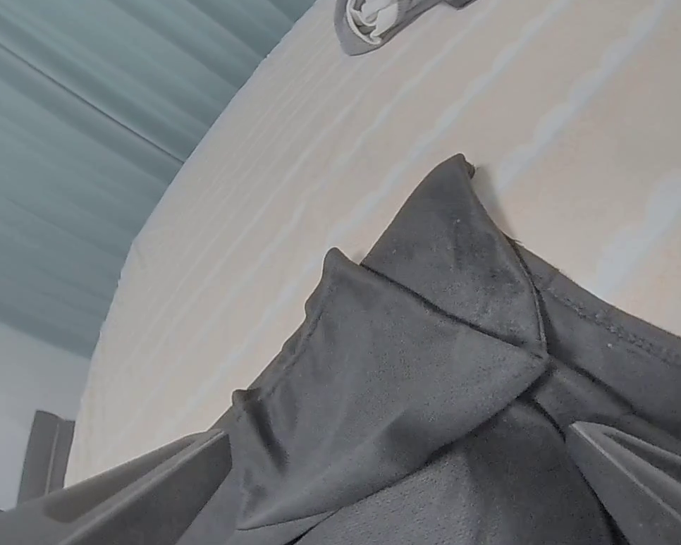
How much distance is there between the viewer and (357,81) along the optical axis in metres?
0.379

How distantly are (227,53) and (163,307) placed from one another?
4.036 feet

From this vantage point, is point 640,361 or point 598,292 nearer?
point 640,361

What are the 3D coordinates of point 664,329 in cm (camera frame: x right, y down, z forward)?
(10.5, 2.0, 9.1)

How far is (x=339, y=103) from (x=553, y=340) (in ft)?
1.148

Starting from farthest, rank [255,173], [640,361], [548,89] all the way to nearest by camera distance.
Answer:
[255,173]
[548,89]
[640,361]

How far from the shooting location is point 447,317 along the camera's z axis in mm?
155

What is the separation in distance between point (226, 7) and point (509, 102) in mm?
1505

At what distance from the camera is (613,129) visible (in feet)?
0.427

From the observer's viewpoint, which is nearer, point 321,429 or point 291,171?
point 321,429

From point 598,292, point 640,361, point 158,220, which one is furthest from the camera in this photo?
point 158,220

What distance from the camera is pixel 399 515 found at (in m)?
0.128

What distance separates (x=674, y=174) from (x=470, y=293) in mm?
99

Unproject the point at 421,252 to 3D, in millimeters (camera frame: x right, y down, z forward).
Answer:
(41, -10, 179)

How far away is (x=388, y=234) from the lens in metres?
0.202

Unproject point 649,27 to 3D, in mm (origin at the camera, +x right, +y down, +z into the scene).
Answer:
(162, -131, 128)

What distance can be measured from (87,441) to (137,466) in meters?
0.880

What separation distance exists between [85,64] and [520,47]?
1.718 m

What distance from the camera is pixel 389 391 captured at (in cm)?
16.0

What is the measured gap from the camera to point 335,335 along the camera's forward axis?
20.8 cm

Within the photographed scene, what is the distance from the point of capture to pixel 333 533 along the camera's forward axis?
146 millimetres

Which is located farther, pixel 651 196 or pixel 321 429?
pixel 321 429

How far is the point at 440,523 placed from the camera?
115 millimetres
